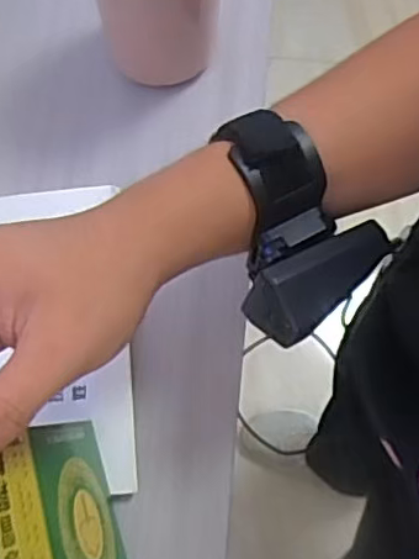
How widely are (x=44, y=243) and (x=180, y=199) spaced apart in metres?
0.061

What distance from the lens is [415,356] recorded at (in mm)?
370

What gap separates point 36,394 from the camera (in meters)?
0.245

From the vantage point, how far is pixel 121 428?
0.395 metres

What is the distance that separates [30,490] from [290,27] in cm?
149.2

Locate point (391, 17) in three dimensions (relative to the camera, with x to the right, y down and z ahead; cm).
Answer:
(42.9, -61.7, 162.3)

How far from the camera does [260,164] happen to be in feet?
0.950

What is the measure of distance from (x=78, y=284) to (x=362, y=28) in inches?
60.35

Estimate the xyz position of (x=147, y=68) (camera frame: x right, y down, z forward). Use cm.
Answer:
(-4.0, -13.7, 44.3)

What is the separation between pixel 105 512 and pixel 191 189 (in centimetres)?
17.6

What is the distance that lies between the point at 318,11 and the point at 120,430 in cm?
142.8

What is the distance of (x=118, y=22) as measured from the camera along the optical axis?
402mm

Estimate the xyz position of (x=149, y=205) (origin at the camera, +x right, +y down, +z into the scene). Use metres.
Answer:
(-0.025, -0.031, 0.287)

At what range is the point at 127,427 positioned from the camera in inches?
15.57

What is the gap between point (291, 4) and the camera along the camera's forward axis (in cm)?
158.1

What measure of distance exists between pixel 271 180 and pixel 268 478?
109.4 centimetres

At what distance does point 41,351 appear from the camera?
0.246m

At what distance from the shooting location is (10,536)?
0.273m
